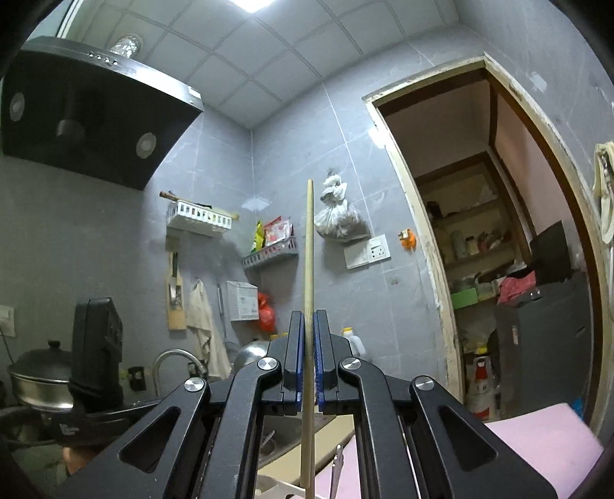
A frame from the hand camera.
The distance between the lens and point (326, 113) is one thousand fifty-eight millimetres.
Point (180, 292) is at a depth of seven hundred sixty-one millimetres.
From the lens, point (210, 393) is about sixty-seven millimetres away.
